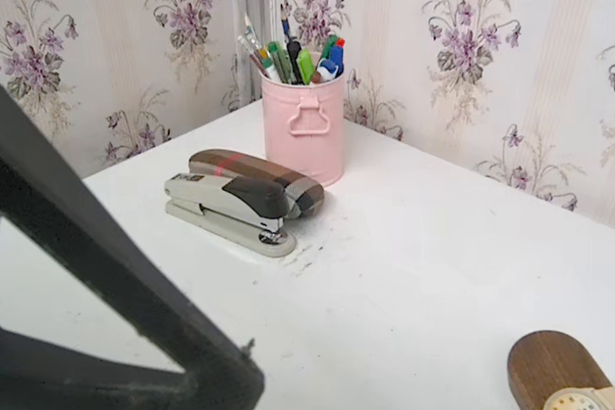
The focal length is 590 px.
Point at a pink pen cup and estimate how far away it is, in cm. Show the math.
Position in the image: (299, 109)
Edges: (264, 131), (343, 131)
Span in the image = 343 - 264 = 79 px
Real span: about 8.4 cm
Depth = focal length * real span / span in the image = 590 * 8.4 / 79 = 62.7 cm
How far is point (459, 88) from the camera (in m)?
0.704
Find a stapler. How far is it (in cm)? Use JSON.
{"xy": [239, 208], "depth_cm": 57.3}
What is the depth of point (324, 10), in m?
0.792
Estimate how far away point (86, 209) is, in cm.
11.0
